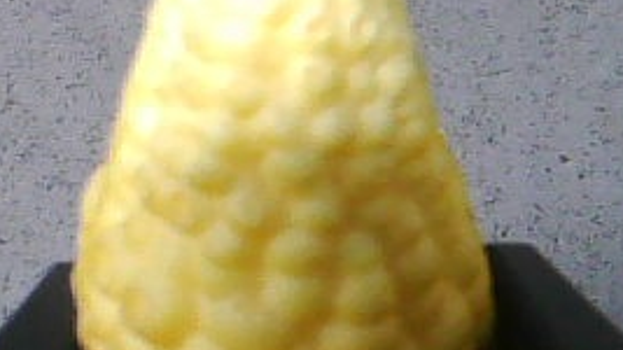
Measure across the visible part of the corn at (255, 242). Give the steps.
True size: about 3.5 cm
Edges: (79, 247), (480, 237)
Size in pixels = sqrt((480 - 79)^2 + (247 - 237)^2) = 401 px
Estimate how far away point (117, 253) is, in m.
0.097
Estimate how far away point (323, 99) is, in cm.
8.7
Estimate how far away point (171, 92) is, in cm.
9.1
